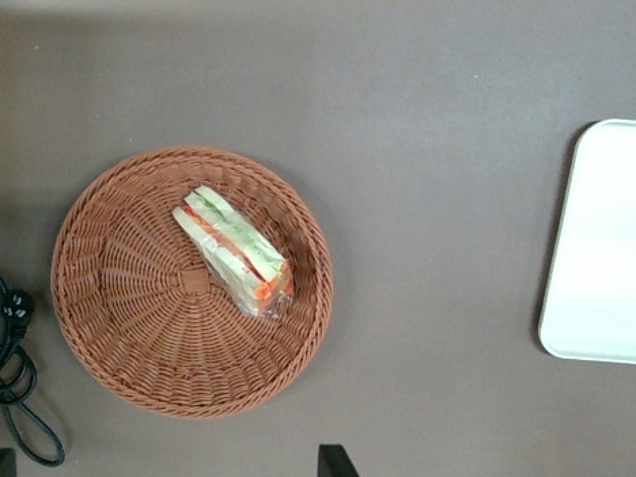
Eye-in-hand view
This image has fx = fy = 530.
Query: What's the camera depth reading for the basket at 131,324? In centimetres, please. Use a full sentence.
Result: As far as I can tell, the basket at 131,324 is 59.6 cm from the camera.
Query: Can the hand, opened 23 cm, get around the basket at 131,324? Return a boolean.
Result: False
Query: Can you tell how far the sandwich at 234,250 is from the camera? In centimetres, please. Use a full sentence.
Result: The depth of the sandwich at 234,250 is 52.3 cm.
